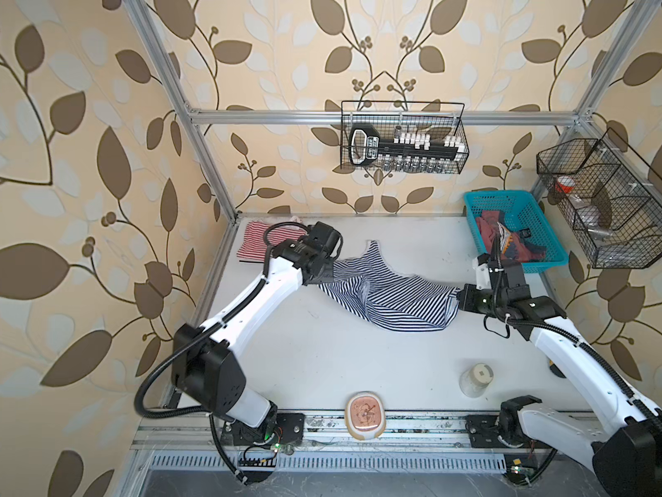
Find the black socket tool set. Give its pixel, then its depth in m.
(406, 152), 0.848 m
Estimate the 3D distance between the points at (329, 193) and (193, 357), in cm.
82.7
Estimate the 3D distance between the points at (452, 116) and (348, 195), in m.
0.46
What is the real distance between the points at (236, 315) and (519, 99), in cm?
96.3
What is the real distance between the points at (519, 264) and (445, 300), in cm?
27.3
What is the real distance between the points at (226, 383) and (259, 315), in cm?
10.3
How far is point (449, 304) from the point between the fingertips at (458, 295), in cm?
3.5
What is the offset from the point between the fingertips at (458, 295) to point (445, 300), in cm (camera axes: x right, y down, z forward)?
-3.0, 1.6, 1.8
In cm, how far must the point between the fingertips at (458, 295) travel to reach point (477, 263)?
11.6
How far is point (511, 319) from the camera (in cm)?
57.9
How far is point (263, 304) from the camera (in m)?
0.49
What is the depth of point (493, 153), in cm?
104.8
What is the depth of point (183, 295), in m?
0.95
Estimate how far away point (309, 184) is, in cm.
114.9
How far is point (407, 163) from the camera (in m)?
0.89
